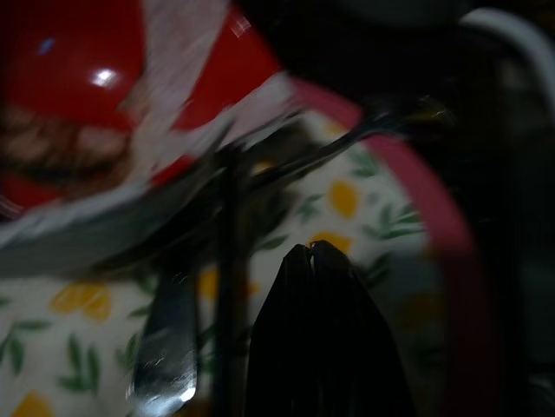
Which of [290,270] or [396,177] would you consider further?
[396,177]

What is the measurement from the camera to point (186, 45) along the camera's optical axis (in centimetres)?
14.0

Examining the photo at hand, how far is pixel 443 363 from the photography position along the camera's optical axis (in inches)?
4.11

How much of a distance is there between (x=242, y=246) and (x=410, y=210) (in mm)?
69

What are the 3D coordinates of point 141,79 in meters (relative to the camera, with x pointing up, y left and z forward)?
(0.055, 0.058, 0.150)

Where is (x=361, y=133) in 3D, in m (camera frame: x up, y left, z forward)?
(0.034, -0.037, 0.158)

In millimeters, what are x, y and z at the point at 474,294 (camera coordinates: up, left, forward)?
(-28, -64, 114)

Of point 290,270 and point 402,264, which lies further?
point 402,264

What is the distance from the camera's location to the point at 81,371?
112 mm

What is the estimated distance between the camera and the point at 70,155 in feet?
0.478

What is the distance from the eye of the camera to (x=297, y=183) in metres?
0.129

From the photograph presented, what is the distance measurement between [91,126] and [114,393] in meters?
0.107

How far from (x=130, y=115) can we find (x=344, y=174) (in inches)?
3.76

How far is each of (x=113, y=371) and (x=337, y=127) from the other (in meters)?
0.128

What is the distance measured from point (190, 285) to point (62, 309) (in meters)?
0.045

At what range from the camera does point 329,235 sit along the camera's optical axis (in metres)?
0.120

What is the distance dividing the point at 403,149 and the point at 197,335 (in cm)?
11.3

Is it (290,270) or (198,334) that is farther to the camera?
(198,334)

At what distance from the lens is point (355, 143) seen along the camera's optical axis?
0.153 m

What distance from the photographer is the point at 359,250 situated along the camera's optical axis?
11.8cm

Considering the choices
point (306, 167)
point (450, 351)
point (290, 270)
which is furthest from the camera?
point (306, 167)

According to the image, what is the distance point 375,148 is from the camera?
0.501ft

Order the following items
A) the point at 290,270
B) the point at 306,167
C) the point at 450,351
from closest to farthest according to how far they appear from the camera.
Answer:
the point at 290,270
the point at 450,351
the point at 306,167
